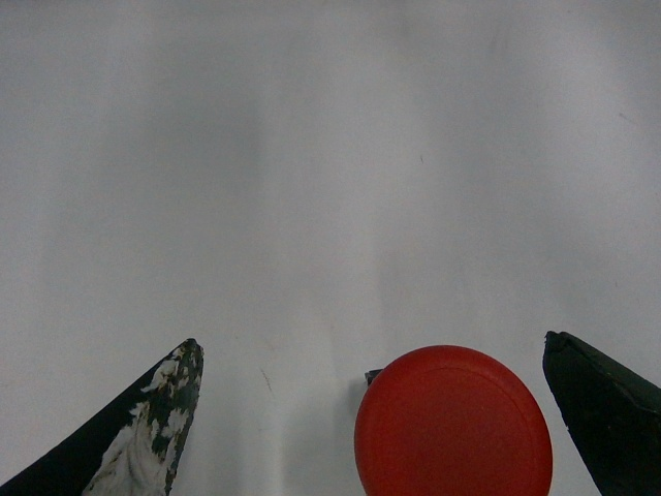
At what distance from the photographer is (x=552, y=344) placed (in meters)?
0.098

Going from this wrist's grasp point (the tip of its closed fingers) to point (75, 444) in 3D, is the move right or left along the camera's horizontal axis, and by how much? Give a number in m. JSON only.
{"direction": "left", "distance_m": 0.051}

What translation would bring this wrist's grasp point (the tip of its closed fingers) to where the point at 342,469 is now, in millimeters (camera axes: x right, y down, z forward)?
(-8, 48, 37)

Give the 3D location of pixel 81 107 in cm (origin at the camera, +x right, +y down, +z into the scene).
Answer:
(-11.5, -6.6, 18.5)

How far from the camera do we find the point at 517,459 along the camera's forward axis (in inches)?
2.93

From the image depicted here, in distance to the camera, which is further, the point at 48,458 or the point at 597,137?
the point at 597,137

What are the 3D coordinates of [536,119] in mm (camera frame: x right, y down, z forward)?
(88, -62, 188)

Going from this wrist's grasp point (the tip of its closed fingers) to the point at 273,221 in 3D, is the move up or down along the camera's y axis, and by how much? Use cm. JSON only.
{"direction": "up", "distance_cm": 3.6}

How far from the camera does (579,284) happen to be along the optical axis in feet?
0.533

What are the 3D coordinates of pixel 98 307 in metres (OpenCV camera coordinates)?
(-0.090, 0.019, 0.155)

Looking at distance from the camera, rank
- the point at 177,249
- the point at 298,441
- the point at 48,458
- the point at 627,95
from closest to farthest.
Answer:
the point at 48,458 < the point at 298,441 < the point at 177,249 < the point at 627,95

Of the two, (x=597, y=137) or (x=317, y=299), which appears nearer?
(x=317, y=299)

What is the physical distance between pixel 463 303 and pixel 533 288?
29 millimetres

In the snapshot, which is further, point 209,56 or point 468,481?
point 209,56

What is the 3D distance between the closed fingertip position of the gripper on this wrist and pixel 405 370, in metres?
0.021

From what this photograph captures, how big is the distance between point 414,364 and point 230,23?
19.1 centimetres

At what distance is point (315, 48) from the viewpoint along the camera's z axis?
19.8 cm

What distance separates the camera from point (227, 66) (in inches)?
7.58

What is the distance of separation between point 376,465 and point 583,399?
45mm

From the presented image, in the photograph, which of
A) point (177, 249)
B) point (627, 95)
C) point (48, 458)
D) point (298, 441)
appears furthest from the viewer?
point (627, 95)

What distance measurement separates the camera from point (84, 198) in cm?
17.1

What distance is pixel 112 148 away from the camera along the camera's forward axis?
0.179 m

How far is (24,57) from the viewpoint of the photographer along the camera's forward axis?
19.3cm

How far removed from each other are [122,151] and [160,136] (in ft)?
0.056

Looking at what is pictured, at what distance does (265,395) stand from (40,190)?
0.126m

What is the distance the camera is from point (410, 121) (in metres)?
0.186

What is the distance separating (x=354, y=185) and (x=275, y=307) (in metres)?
0.060
